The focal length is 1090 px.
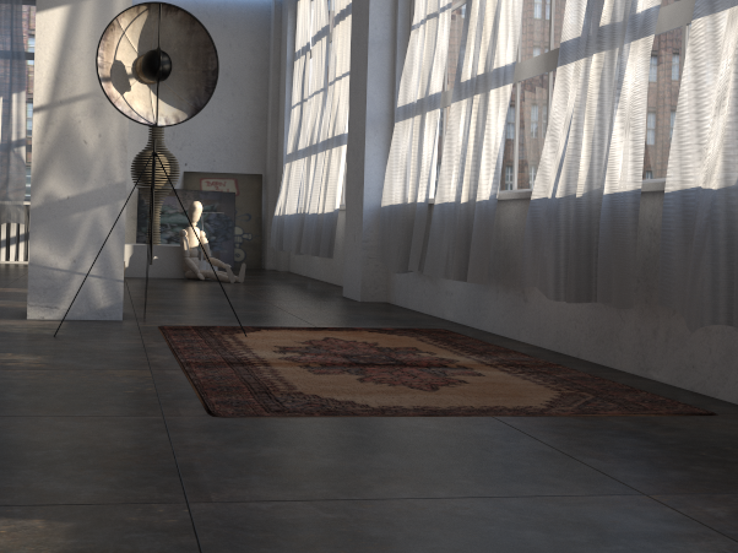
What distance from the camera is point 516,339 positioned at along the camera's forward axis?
6412 millimetres

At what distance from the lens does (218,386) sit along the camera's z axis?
4130mm

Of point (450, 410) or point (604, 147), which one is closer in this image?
point (450, 410)

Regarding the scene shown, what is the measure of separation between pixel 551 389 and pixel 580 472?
58.9 inches

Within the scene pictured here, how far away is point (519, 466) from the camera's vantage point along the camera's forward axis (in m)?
2.95

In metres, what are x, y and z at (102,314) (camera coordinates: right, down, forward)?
(-1.68, 0.24, 6.77)

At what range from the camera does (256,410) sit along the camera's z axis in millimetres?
3652

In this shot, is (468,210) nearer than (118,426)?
No

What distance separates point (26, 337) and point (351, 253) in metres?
4.41

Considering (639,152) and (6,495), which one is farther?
(639,152)

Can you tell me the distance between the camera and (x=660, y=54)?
505 cm

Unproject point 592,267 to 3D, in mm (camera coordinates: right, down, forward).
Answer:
(1022, -41, 5034)

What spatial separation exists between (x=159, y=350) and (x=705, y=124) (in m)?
2.72

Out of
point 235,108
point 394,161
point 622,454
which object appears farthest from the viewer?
point 235,108

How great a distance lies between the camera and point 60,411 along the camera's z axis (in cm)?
350

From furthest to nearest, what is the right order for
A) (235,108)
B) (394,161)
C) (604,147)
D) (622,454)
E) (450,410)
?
1. (235,108)
2. (394,161)
3. (604,147)
4. (450,410)
5. (622,454)

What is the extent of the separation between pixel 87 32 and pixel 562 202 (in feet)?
10.6

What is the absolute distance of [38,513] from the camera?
2.29 m

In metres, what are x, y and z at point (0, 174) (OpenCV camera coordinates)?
(-5.02, -1.39, 14.53)

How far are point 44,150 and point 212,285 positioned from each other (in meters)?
4.57

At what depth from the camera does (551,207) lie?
5369 mm

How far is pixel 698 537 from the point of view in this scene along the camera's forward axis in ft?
7.62

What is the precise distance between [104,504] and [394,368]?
2562mm
